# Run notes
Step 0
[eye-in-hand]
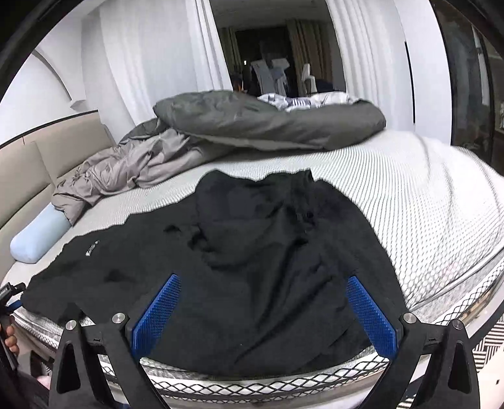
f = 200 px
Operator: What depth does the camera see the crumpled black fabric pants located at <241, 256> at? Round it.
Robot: 23 centimetres
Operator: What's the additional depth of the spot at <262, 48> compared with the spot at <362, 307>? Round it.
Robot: 327 centimetres
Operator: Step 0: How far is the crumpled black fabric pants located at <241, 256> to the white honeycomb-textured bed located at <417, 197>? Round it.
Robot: 34 centimetres
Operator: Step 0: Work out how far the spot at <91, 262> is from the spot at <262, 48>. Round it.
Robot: 465 centimetres
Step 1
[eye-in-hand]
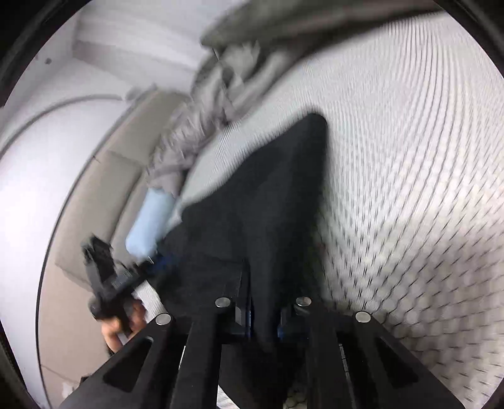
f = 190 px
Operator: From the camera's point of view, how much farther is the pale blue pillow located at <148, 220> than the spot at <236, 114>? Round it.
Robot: 29 centimetres
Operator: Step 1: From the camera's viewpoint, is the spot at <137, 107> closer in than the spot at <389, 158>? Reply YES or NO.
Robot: NO
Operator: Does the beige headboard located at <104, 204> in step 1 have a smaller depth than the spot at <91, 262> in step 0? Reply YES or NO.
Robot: NO
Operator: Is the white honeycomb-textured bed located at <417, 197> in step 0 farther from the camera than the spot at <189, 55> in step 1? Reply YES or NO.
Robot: NO
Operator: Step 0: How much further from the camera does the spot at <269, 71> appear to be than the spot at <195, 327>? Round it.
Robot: 319 centimetres
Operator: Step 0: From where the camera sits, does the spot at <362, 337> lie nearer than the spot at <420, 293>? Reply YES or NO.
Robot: YES
